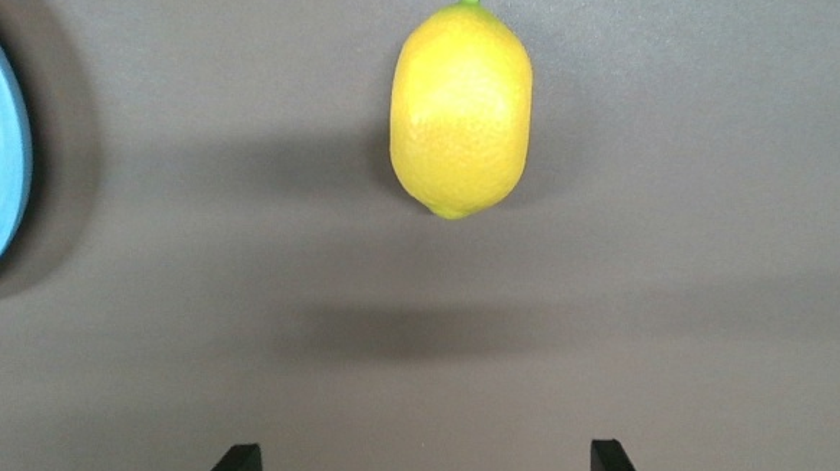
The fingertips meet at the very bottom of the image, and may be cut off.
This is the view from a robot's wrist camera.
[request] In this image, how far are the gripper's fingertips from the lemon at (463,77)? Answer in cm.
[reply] Distance is 12.8 cm.
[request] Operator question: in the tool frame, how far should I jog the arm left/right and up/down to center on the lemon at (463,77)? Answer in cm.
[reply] Move 1.1 cm right and 11.6 cm up.
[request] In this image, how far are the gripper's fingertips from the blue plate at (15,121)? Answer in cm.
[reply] Distance is 23.9 cm.
